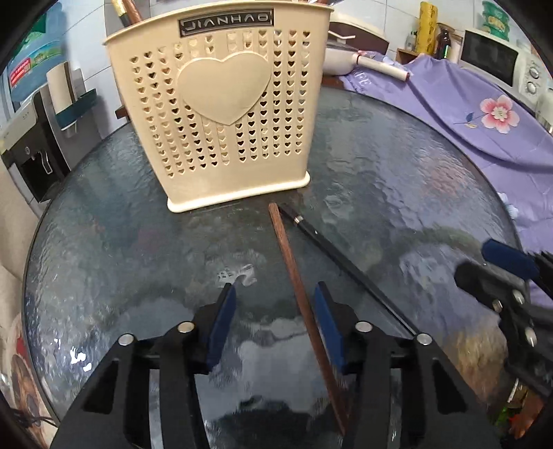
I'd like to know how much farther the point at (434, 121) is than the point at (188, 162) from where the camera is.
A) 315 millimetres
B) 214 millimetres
A
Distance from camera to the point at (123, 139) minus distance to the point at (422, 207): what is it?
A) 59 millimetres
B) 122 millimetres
B
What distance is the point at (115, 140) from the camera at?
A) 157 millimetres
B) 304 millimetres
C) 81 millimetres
B
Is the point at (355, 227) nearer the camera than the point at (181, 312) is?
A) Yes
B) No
B
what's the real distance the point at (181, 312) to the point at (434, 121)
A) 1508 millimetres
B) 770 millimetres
B
